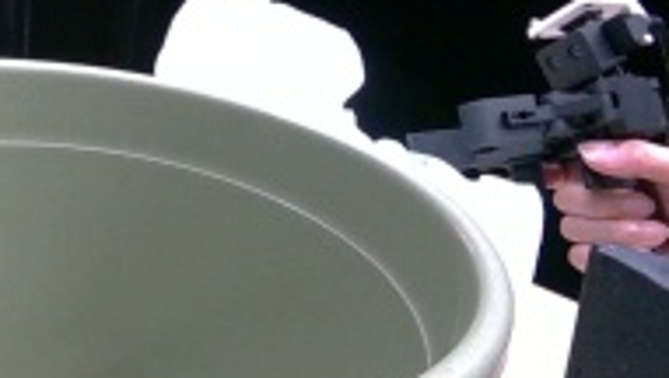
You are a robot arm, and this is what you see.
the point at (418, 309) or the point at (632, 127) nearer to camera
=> Of the two, the point at (418, 309) and the point at (632, 127), the one nearest the camera is the point at (418, 309).
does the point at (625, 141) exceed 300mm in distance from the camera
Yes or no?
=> yes
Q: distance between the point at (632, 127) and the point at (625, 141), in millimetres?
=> The distance of the point at (632, 127) from the point at (625, 141) is about 10mm.
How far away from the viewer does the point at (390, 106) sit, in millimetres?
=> From the lens, the point at (390, 106) is about 1588mm away.
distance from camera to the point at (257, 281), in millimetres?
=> From the lens, the point at (257, 281) is about 262mm away.
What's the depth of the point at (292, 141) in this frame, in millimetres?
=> In camera coordinates, the point at (292, 141) has a depth of 264mm.
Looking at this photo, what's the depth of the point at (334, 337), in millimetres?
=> From the viewpoint of this photo, the point at (334, 337) is 238mm away.
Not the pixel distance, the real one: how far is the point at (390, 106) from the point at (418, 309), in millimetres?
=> The real-world distance between the point at (390, 106) and the point at (418, 309) is approximately 1391mm.
